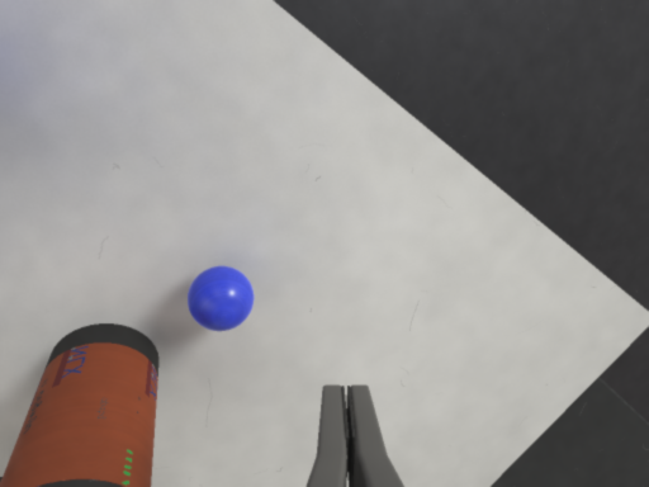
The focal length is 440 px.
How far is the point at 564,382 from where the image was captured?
1.138 feet

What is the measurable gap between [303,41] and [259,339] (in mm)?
153

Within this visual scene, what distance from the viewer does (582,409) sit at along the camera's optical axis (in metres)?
0.373

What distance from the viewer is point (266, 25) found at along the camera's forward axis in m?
0.174

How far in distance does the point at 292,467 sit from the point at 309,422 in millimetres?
42

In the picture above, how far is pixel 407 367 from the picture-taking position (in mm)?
287

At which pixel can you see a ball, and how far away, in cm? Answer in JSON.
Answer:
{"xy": [221, 298], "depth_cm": 19.2}

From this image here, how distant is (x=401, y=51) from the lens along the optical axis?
1.008 metres

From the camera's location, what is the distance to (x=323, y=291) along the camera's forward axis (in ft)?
0.790

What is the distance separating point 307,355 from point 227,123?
0.463ft

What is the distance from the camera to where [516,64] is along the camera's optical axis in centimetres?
110.3

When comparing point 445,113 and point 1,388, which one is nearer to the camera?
point 1,388

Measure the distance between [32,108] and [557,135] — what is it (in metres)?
1.342

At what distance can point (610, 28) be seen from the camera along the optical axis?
113.1 cm

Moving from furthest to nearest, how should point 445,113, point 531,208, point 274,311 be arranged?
point 531,208, point 445,113, point 274,311

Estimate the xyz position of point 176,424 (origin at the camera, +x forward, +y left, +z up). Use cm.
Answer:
(25.4, 8.6, -10.5)

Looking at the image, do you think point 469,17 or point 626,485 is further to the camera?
point 469,17

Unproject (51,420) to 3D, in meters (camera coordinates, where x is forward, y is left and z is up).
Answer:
(0.162, 0.101, -0.065)
